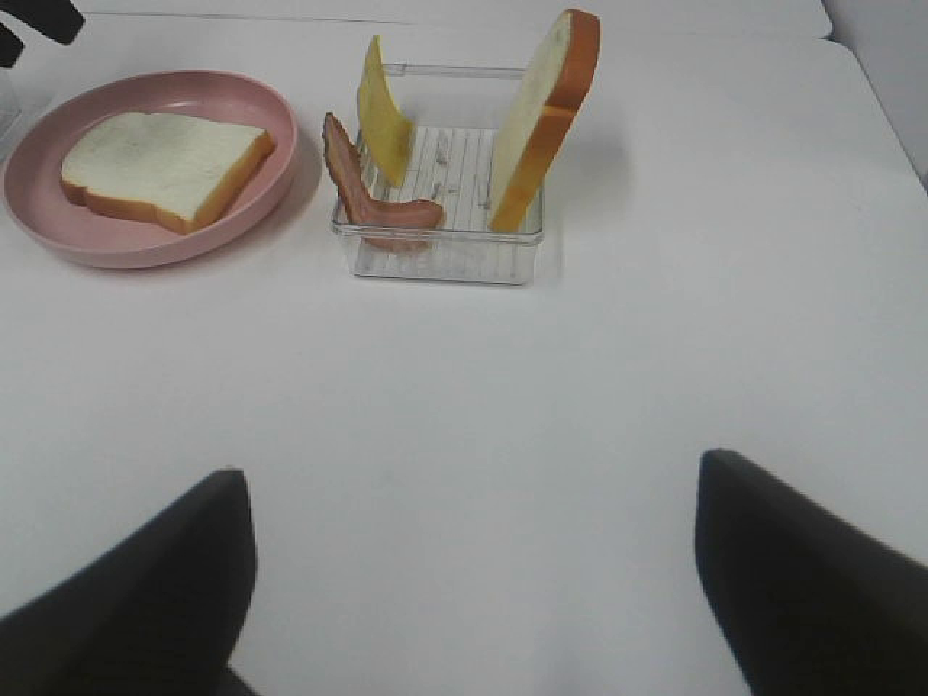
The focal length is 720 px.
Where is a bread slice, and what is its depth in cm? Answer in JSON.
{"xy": [171, 170], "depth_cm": 51.6}
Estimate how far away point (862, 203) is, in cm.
52.6
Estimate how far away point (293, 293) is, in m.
0.475
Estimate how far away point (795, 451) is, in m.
0.397
